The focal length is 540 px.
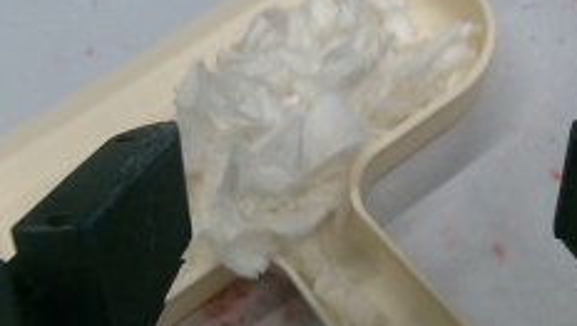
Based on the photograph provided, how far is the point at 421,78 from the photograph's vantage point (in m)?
0.15

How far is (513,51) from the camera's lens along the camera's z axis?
0.17 meters

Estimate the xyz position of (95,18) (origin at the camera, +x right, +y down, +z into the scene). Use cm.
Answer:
(-7.7, -5.8, 23.1)

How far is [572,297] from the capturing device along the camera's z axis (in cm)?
13.0

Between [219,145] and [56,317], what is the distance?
0.223ft

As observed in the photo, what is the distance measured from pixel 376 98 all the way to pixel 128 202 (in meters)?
0.08

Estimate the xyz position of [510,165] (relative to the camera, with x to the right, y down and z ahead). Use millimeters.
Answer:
(66, 1, 153)

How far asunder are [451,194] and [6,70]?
179 mm

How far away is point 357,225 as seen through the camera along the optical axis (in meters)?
0.14

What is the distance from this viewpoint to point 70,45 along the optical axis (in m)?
0.23

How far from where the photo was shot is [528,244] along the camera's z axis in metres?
0.14

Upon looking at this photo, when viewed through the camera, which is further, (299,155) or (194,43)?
(194,43)

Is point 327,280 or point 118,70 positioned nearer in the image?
point 327,280

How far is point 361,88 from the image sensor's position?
142mm

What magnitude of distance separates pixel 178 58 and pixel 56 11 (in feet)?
0.22

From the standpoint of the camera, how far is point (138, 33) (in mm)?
220

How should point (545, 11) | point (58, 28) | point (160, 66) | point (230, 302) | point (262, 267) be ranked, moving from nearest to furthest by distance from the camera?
point (262, 267)
point (230, 302)
point (545, 11)
point (160, 66)
point (58, 28)
